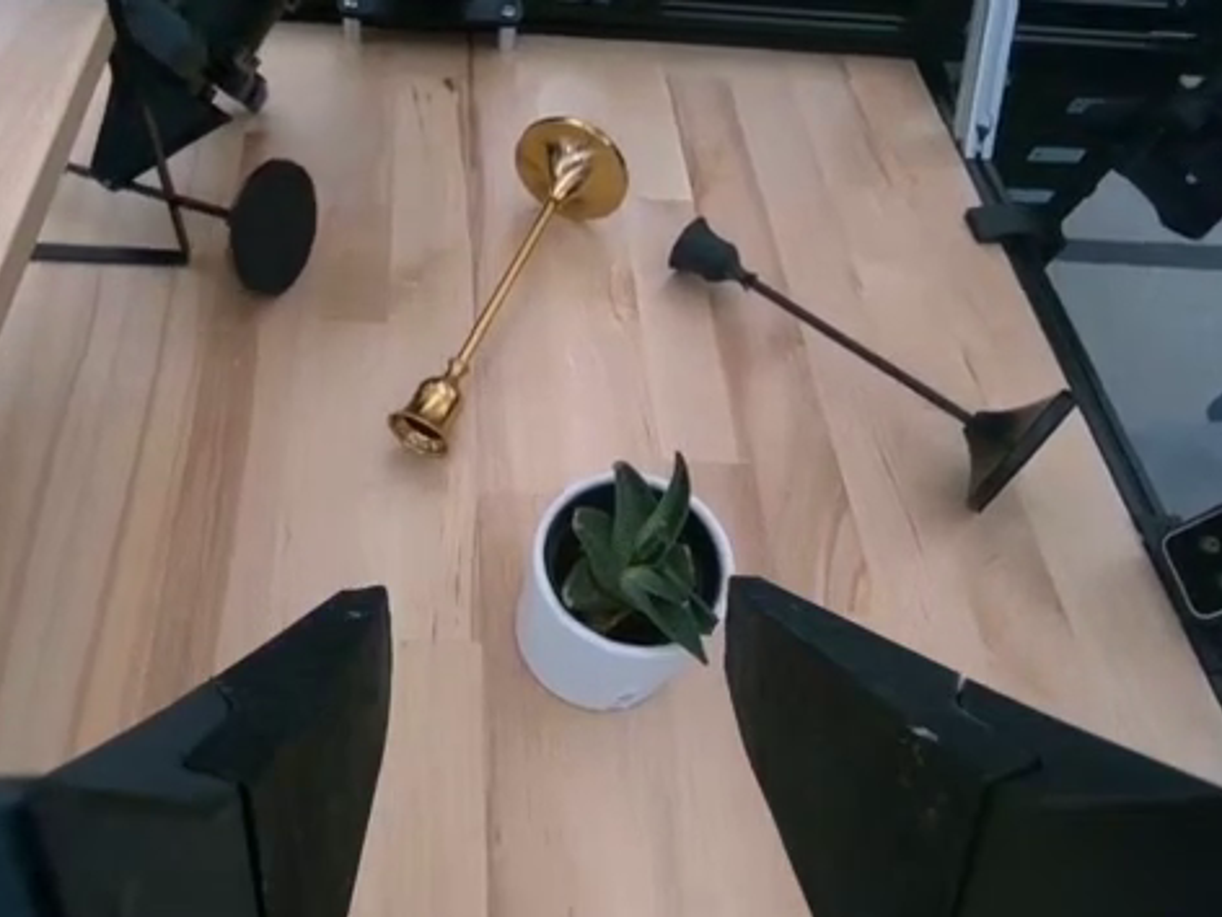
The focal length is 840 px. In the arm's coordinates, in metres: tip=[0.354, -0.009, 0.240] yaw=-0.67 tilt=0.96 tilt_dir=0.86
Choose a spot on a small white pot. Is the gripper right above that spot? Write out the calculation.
Small white pot: at (614, 635)
Going straight down, the gripper lands at: (476, 905)
Gap right in the image ≈ 0.047 m
Gap up in the image ≈ 0.082 m
Image right, in the arm's axes = (cos(yaw), sin(yaw)) = (cos(-0.67), sin(-0.67)) = (0.784, -0.621)
Image up, in the arm's axes = (-sin(yaw), cos(yaw)) = (0.621, 0.784)
Move = gap right × image right + gap up × image up = 0.047 × (0.784, -0.621) + 0.082 × (0.621, 0.784) = (0.088, 0.035) m
Goal = tip + move = (0.354, -0.009) + (0.088, 0.035) = (0.442, 0.026) m
Length of the move = √(0.088² + 0.035²) = 0.095 m
Lined up (within 0.02 m)? 0.095 ≥ 0.02, so no
